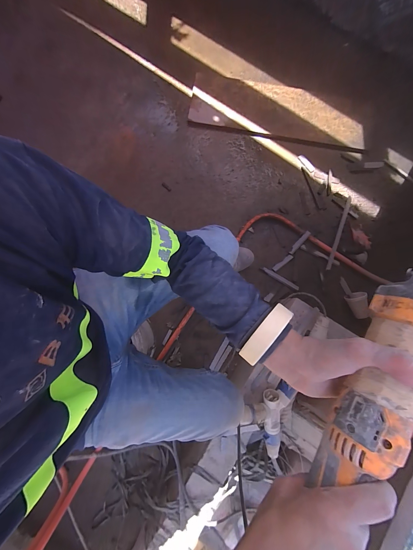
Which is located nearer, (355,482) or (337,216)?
(355,482)

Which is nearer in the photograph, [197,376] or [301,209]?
[197,376]

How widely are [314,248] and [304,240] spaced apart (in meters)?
0.053

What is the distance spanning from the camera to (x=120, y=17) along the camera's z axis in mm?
1214

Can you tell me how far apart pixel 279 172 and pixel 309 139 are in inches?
9.04

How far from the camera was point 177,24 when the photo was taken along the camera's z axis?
1.185 meters

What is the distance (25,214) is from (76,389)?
223mm

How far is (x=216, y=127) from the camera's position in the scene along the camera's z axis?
108.7 cm

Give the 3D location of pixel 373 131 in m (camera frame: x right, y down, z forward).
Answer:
(0.823, -0.706, 1.128)

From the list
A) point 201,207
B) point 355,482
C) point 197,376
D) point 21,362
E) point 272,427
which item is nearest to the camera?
point 21,362

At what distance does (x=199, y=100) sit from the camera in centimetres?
110.5

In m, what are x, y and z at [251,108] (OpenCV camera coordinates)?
(0.220, -0.806, 1.111)

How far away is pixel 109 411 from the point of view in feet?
1.494

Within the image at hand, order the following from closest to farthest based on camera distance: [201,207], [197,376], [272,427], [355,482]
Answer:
1. [355,482]
2. [197,376]
3. [272,427]
4. [201,207]

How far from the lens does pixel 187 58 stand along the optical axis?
45.04 inches

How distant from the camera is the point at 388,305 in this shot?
249mm

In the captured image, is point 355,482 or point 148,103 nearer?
point 355,482

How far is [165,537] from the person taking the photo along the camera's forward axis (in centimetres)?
66.4

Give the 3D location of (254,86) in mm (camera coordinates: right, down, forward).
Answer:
(236, -929, 1127)

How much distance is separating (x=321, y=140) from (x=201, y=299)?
1.155 m

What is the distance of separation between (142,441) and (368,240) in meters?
1.120

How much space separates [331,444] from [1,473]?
11.57 inches

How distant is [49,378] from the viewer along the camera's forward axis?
0.748 ft
